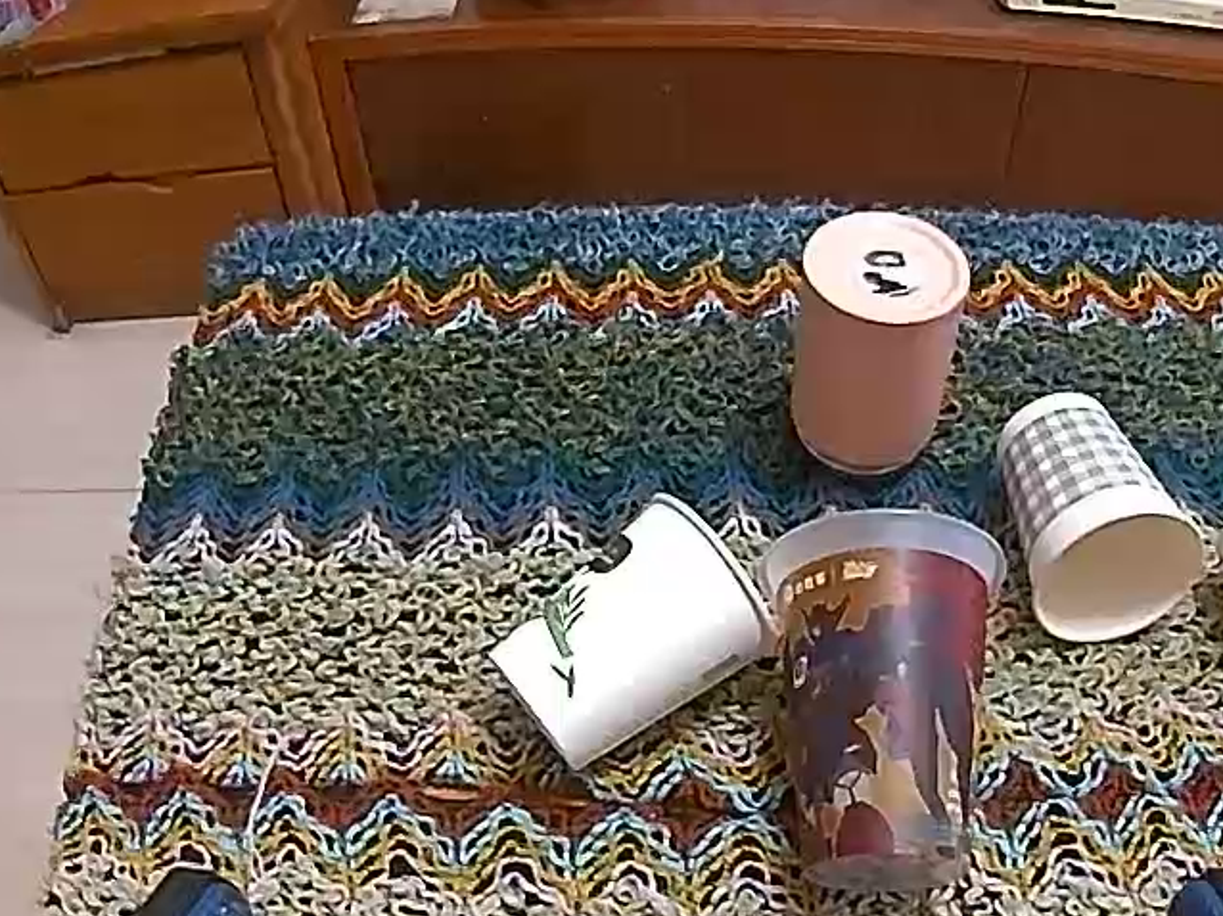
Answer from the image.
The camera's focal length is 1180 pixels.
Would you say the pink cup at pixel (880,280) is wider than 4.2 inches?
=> No.
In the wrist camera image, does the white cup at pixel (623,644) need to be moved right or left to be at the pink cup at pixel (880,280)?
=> Right.
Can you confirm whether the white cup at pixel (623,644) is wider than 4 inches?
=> No.
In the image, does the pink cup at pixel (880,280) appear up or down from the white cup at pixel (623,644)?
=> Up.
